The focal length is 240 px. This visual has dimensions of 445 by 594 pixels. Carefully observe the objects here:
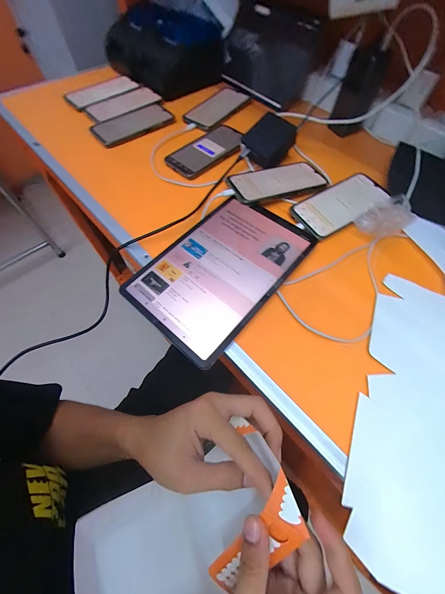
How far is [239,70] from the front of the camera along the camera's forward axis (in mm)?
690

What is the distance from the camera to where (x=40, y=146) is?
49.3cm

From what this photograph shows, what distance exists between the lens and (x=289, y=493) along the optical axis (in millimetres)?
176

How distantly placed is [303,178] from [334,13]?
0.203m

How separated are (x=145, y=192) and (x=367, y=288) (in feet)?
3.727

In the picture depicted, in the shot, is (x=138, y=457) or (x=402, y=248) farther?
(x=402, y=248)

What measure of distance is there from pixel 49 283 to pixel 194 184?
57.00 inches

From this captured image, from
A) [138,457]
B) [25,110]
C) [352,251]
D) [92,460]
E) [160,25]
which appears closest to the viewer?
[138,457]

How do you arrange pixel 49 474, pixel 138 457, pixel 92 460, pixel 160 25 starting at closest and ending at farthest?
1. pixel 138 457
2. pixel 49 474
3. pixel 92 460
4. pixel 160 25

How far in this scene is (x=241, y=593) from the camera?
0.531 ft

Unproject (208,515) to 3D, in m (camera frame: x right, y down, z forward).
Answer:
(-0.016, 0.250, 0.275)

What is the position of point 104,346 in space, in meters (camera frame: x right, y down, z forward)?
(-0.334, 0.139, 0.679)

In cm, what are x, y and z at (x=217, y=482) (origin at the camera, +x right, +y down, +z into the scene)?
(-0.4, 15.2, 19.6)

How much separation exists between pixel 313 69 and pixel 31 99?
2.687 feet

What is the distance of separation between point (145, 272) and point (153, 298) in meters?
0.045

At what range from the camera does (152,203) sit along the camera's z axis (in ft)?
4.155

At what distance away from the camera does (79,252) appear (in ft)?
4.946

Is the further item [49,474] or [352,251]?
[352,251]

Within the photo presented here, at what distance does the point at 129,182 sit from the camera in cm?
115.5

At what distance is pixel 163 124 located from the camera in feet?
1.793

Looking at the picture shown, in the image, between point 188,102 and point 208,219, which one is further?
point 188,102

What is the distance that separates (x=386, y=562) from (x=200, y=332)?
0.267 meters

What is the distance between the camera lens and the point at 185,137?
52.5 cm
